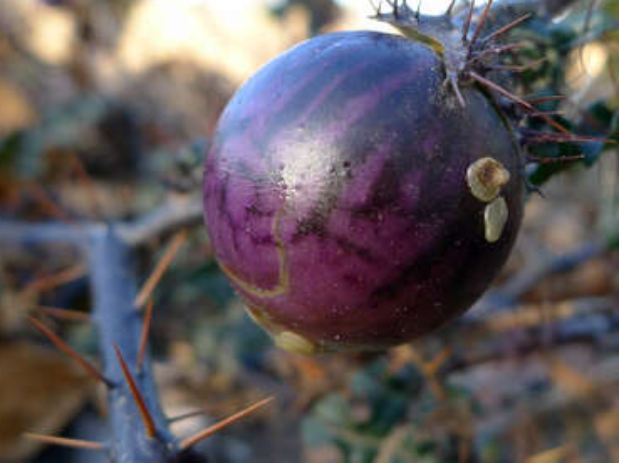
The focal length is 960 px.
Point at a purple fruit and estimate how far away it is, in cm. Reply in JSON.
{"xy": [361, 190], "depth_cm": 8.1}
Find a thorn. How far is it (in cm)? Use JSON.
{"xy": [517, 101], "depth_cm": 8.6}
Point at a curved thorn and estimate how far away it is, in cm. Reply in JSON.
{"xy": [223, 423], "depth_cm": 8.8}
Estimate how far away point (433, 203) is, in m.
0.082
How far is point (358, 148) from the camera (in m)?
0.081
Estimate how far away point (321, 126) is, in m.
0.082
